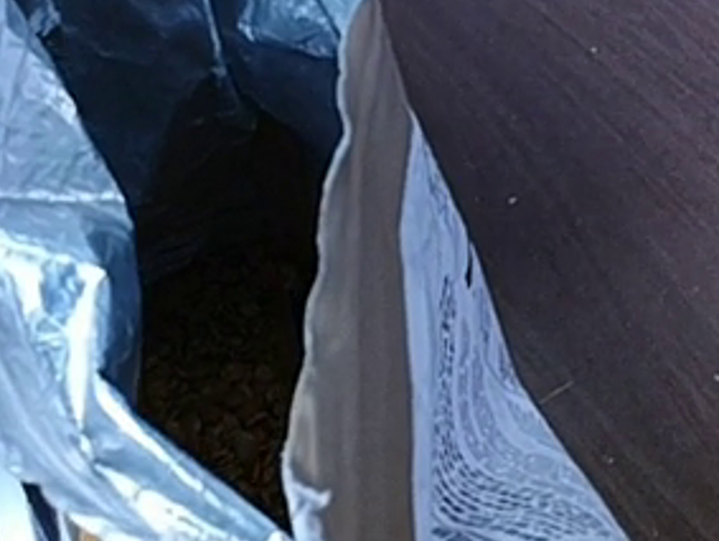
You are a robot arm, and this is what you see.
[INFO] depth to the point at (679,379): 40.9 cm
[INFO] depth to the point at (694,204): 47.6 cm
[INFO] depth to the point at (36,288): 11.7 cm
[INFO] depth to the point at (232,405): 30.2 cm
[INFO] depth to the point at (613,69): 55.8 cm
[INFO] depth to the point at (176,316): 33.0 cm
